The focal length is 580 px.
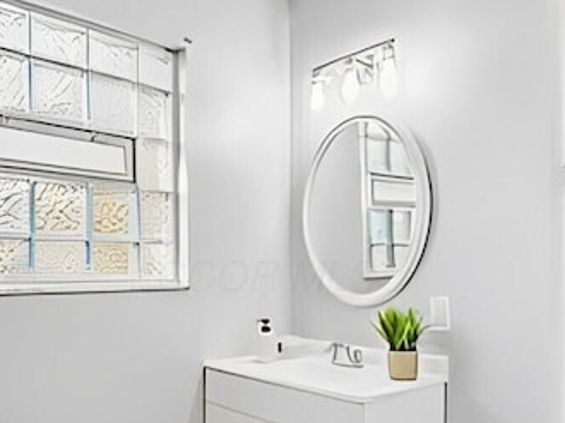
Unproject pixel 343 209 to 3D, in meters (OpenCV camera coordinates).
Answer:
(0.26, 0.00, 2.54)

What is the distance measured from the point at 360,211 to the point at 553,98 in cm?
107

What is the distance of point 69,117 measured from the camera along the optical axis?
7.02ft

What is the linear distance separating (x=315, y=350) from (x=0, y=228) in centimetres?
139

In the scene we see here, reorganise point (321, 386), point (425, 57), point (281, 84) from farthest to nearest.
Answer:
point (281, 84)
point (425, 57)
point (321, 386)

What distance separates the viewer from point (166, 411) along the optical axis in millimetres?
2236

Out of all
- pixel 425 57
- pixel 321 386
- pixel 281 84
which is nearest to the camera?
pixel 321 386

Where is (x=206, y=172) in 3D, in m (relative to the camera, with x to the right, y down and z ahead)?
(-0.32, -0.16, 2.48)

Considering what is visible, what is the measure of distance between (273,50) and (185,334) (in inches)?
54.5

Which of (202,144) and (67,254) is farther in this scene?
(202,144)

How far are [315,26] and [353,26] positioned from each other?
235 millimetres

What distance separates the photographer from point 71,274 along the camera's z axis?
2.09 metres

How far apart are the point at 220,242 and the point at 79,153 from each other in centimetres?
68

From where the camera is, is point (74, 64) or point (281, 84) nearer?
point (74, 64)

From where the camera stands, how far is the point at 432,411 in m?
2.04

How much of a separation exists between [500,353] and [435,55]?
112 cm

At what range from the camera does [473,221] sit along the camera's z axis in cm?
211

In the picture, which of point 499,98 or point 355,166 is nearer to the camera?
point 499,98

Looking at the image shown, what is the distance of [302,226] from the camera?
106 inches

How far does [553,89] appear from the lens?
149 cm

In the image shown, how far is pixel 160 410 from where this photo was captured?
2.21 metres

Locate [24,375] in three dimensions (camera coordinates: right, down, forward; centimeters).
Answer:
(-85, 54, 186)

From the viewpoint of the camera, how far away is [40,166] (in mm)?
2047
